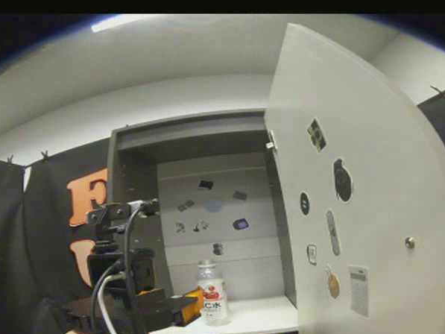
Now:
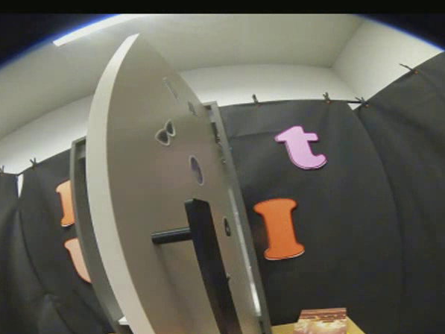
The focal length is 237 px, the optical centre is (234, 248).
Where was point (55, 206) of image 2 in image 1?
[63, 204]
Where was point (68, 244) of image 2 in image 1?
[74, 245]
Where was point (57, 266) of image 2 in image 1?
[59, 268]
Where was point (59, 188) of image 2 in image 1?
[70, 185]
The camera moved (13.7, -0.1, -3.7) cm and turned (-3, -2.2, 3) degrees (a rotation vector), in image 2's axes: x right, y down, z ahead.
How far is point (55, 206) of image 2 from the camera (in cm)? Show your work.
Same point in image 1: (63, 204)
Lens distortion: too large to triangulate
Estimated depth ≈ 83.3 cm
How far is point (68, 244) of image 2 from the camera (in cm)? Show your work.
Same point in image 1: (74, 245)
Lens distortion: too large to triangulate
Estimated depth ≈ 85.6 cm
